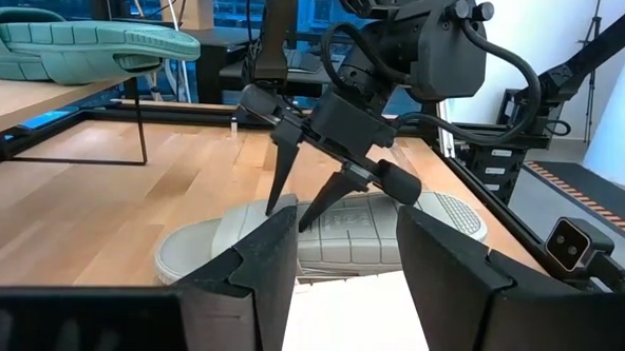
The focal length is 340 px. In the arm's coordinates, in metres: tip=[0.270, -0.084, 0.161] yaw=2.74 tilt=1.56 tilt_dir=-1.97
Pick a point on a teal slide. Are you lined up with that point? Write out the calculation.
Teal slide: at (35, 46)
Going straight down, the gripper lands: below the image
Error right in the image ≈ -0.300 m
Error up in the image ≈ 0.267 m
Image right, in the arm's axes = (cos(yaw), sin(yaw)) = (cos(2.74), sin(2.74)) = (-0.920, 0.391)
Image up, in the arm's axes = (-sin(yaw), cos(yaw)) = (-0.391, -0.920)
Move = error right × image right + error up × image up = -0.300 × (-0.920, 0.391) + 0.267 × (-0.391, -0.920) = (0.172, -0.363) m
New position = tip + move = (0.270, -0.084) + (0.172, -0.363) = (0.442, -0.447) m
Distance to move = √(0.172² + (-0.363)²) = 0.402 m
Lined up (within 0.02 m)? 0.402 ≥ 0.02, so no
